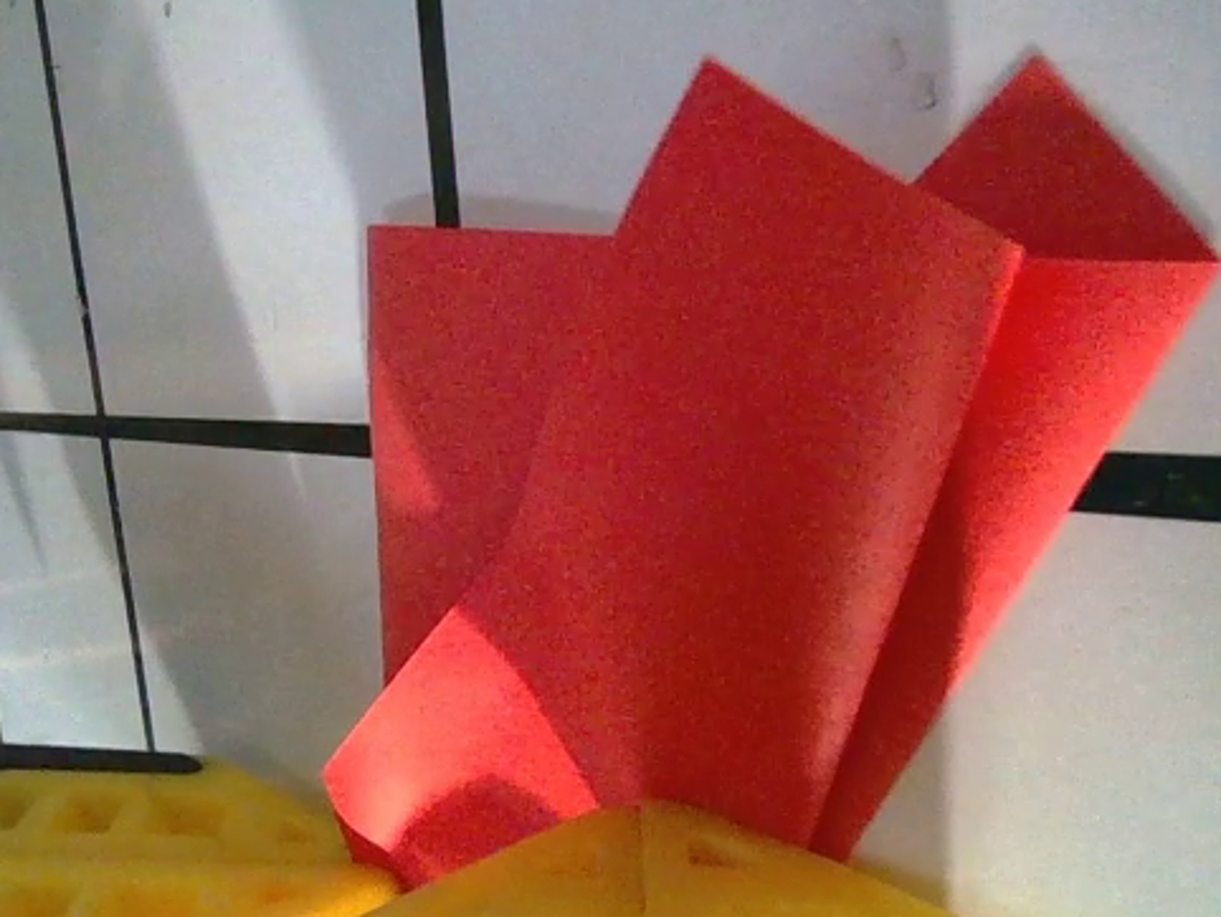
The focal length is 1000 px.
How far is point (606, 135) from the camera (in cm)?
8.5
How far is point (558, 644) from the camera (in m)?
0.092
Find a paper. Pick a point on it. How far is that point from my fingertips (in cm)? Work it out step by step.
Where the fingertips would meet: at (639, 861), depth ≈ 9.3 cm
Paper: at (723, 449), depth ≈ 7.6 cm
Ahead = object depth − fingertip depth = 7.6 − 9.3 = -1.7 cm
Right of the fingertips ≈ 0.6 cm
Down from the fingertips ≈ -3.8 cm
Straight-line distance = √(ahead² + right² + down²) = √((-1.7)² + 0.6² + (-3.8)²) = 4.2 cm
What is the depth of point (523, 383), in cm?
9.2
